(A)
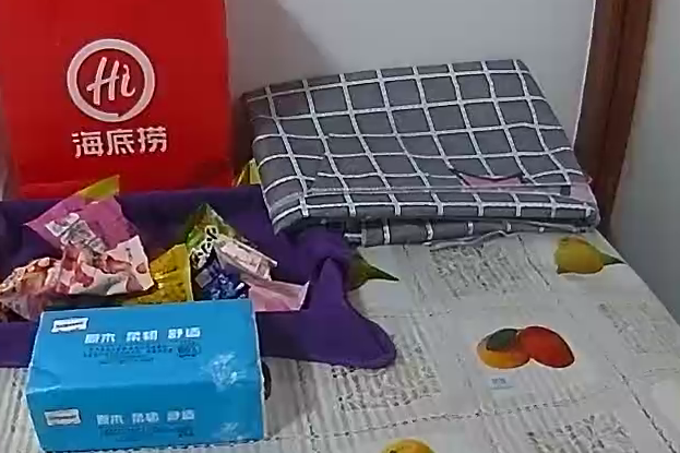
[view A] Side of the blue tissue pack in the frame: left.
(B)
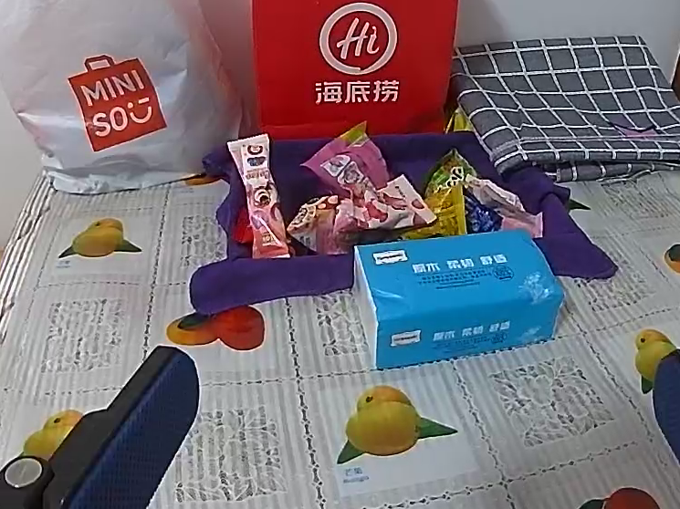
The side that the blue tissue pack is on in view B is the right.
